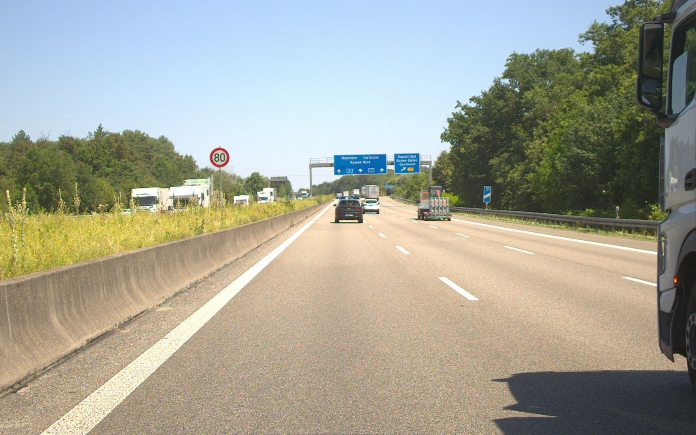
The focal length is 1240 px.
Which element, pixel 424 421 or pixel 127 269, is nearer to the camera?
pixel 424 421

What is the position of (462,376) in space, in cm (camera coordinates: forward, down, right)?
(1120, 147, 106)

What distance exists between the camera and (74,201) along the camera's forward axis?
25.1 metres

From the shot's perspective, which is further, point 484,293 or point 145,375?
point 484,293

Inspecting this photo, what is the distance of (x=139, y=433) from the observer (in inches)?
329

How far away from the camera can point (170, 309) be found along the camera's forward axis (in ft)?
59.5

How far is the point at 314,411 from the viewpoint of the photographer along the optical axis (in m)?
9.27

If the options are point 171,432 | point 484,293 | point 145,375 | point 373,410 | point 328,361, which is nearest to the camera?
point 171,432

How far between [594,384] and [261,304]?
30.4ft

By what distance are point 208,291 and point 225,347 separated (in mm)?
8716

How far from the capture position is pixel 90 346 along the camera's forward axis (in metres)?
12.6

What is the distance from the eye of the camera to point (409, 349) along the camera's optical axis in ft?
43.7

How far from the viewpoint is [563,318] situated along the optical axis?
1712 cm

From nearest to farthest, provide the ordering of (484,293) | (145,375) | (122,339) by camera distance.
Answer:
(145,375) → (122,339) → (484,293)

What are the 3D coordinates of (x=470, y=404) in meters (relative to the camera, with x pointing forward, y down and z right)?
(9.66, 1.48, 0.97)

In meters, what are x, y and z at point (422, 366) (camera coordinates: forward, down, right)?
(11.98, 1.47, 0.74)

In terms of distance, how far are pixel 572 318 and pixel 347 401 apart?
25.8 ft

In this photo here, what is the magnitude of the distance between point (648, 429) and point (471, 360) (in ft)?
12.5

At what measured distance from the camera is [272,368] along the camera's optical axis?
11.7m

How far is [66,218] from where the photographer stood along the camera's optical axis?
2214cm

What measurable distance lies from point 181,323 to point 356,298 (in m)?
4.85

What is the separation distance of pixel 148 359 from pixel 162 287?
6.27 metres

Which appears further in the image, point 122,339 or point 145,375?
point 122,339
